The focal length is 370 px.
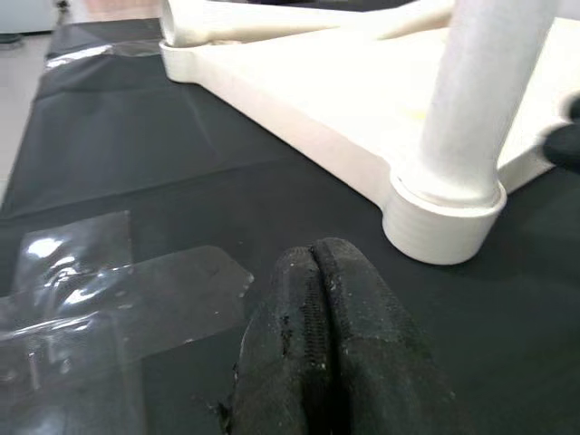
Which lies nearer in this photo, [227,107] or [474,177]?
[474,177]

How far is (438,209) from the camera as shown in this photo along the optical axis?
179 mm

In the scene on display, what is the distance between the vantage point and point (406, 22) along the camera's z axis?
1.580 feet

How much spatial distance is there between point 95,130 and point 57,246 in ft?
0.46

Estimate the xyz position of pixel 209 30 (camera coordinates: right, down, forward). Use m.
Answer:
(-0.087, -0.192, 0.369)

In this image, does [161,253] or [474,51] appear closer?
[474,51]

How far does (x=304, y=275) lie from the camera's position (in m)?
0.07

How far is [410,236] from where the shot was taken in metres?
0.19

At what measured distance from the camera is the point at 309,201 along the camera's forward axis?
236 mm

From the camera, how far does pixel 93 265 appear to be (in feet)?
0.62

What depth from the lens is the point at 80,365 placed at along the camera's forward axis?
14.7 cm

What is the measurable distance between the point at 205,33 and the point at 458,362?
36.4 centimetres

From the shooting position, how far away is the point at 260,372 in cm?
6.0

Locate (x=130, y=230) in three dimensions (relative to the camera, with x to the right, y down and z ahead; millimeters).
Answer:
(-94, 6, 209)

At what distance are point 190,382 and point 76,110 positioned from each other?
11.62 inches

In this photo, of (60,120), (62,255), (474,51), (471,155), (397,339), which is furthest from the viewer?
(60,120)

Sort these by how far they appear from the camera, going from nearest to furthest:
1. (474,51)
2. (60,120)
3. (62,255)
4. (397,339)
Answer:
(397,339) → (474,51) → (62,255) → (60,120)

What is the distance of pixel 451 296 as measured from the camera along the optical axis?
0.591 feet

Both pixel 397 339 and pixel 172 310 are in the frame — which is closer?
pixel 397 339

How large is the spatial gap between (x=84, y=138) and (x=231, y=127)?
4.59 inches

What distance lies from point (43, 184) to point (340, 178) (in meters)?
0.20

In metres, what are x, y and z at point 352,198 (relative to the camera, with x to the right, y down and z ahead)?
(0.037, -0.014, 0.240)

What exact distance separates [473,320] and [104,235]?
19.6 centimetres
